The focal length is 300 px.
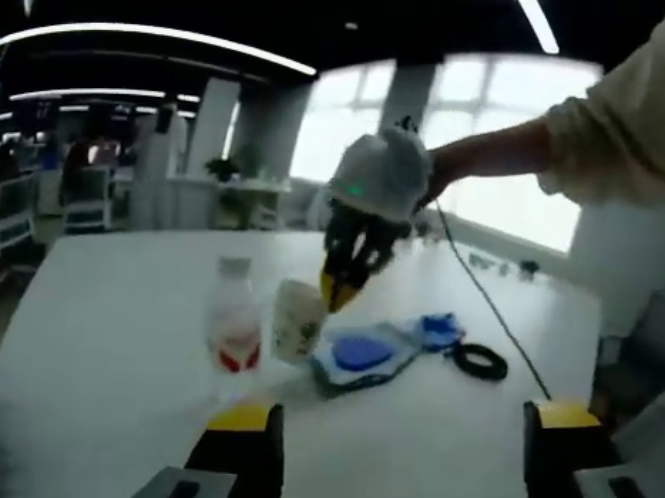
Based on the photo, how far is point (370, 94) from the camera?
348.1 cm

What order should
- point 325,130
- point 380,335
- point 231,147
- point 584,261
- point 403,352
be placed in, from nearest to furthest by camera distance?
point 403,352 < point 380,335 < point 584,261 < point 325,130 < point 231,147

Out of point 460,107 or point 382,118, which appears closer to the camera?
point 460,107

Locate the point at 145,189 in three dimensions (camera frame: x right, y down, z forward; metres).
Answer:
(-0.835, -0.273, 1.135)

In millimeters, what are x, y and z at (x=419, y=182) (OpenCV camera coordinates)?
(64, -51, 219)

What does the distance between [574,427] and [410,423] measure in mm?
303

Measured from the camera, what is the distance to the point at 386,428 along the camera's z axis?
0.304 meters

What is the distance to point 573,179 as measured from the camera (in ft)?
0.828

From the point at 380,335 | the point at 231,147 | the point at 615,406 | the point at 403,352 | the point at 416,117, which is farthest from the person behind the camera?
the point at 231,147

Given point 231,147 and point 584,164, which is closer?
point 584,164

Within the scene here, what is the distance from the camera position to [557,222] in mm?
1914

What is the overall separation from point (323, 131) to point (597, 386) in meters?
4.218

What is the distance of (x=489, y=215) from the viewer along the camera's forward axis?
7.803 ft

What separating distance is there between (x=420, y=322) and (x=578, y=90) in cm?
268.8

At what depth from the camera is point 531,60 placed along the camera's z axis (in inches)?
77.76

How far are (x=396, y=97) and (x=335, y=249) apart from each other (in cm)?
344.3

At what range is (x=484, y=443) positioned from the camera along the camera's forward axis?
280mm

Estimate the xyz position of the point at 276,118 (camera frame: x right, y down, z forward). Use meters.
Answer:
(-1.083, -2.341, 5.074)

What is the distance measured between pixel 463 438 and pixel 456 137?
9.439ft

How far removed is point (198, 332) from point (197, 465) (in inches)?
16.43

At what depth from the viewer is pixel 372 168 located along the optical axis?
0.736ft

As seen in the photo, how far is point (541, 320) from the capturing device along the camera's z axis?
75.0cm
